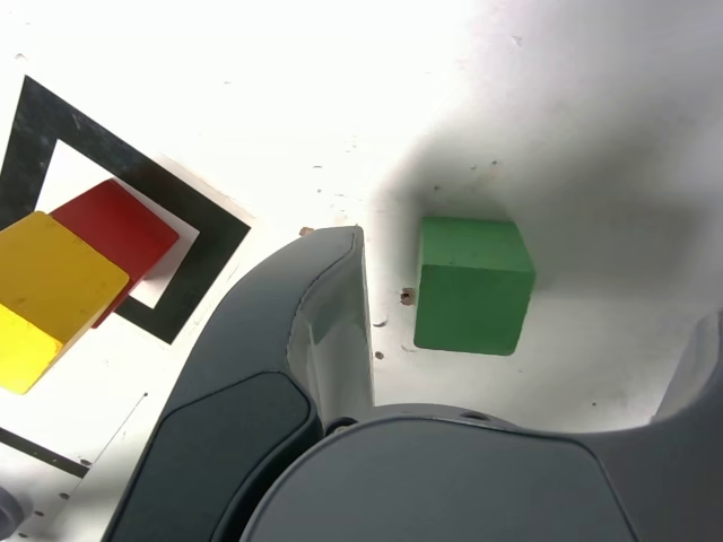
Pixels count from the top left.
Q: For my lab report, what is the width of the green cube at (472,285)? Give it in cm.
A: around 4.0 cm
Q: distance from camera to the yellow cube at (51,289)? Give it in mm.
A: around 148 mm
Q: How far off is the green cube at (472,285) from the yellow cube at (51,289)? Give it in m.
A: around 0.145 m
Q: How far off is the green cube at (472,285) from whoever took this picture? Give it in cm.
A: around 15.8 cm
